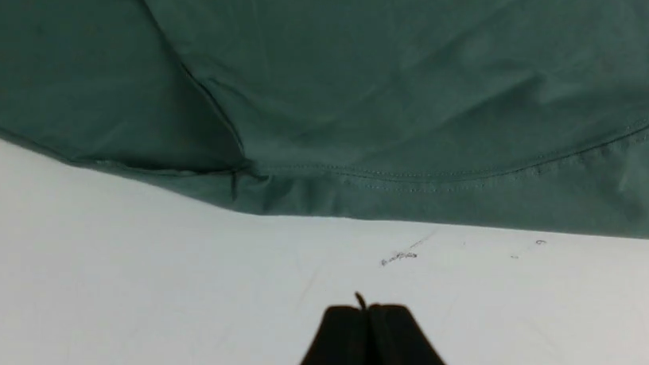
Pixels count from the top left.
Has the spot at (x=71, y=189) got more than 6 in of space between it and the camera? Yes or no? Yes
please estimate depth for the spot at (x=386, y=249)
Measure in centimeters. 32.9
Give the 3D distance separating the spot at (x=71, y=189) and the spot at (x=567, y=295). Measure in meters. 0.234
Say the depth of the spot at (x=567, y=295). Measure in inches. 12.6
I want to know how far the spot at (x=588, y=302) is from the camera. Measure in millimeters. 320
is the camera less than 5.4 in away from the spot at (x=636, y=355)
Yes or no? No
